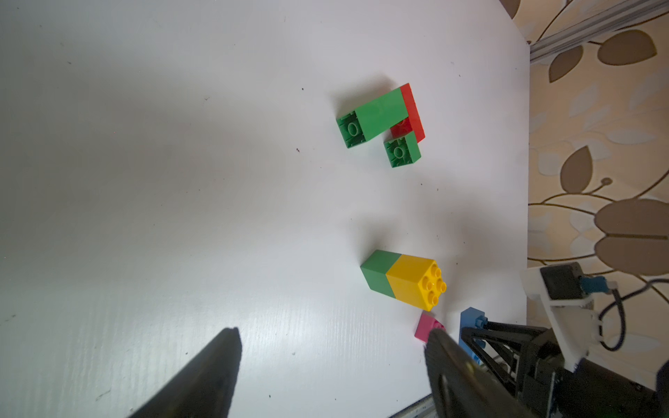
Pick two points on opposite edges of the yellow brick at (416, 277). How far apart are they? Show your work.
True size ≈ 4.3 cm
Opposite edges: (407, 303), (424, 258)
Size in the image = √((424 − 407)² + (303 − 258)²) = 48 px
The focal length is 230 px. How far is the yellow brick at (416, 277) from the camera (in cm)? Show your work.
Depth = focal length × true size ÷ size in the image = 230 × 4.3 ÷ 48 = 20.6 cm
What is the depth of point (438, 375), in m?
0.084
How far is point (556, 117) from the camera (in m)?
0.610
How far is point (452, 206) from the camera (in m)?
0.372
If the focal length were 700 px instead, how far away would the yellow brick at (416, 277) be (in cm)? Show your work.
Depth = focal length × true size ÷ size in the image = 700 × 4.3 ÷ 48 = 62.7 cm
